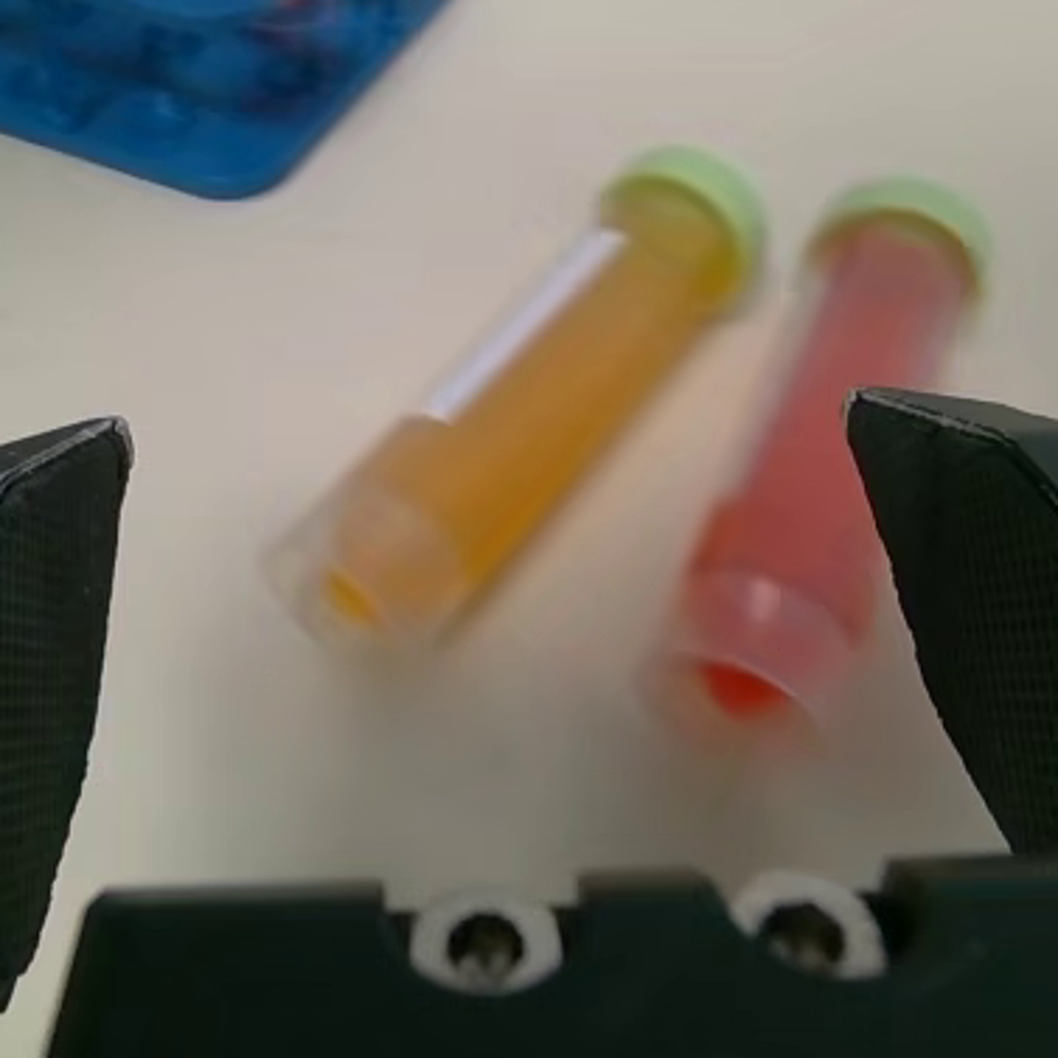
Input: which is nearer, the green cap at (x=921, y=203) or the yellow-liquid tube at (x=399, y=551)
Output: yellow-liquid tube
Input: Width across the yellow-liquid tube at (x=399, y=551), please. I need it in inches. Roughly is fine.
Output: 1
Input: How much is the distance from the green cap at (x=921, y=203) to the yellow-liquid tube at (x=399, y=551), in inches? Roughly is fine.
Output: 5
